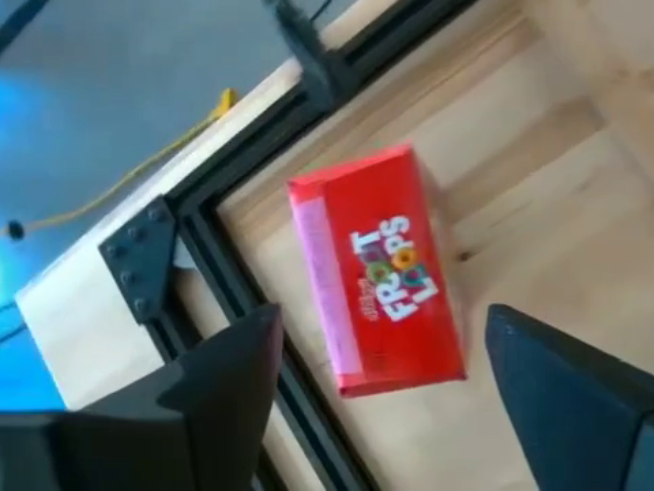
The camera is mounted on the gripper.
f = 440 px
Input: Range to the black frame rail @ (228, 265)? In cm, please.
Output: 27.4
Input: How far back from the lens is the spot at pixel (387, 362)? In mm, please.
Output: 131
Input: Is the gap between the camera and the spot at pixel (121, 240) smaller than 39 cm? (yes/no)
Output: yes
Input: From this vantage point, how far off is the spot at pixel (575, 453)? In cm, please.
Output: 7.0
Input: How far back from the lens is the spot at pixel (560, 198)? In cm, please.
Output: 22.3
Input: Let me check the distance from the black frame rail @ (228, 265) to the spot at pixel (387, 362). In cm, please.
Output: 16.5
